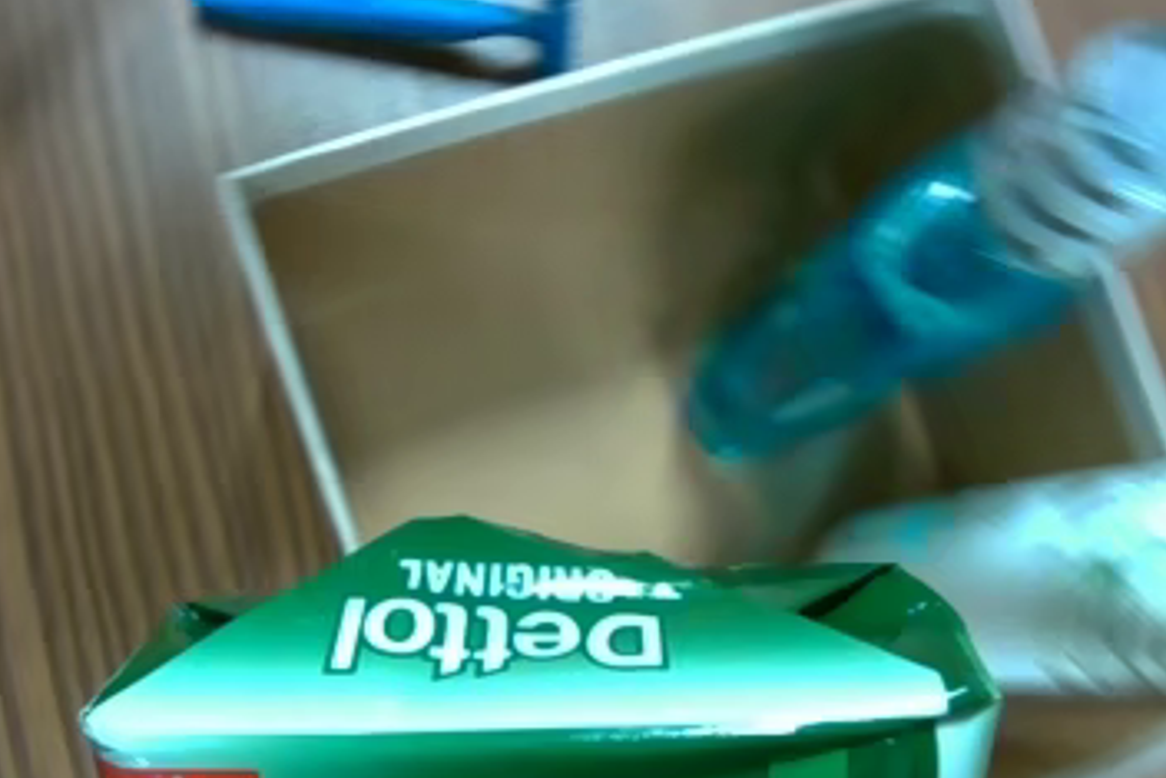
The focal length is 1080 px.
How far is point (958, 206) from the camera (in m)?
0.199
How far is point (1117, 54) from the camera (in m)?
0.168
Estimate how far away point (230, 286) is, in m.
0.315
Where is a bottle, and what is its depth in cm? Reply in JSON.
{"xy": [1101, 163], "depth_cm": 16.8}
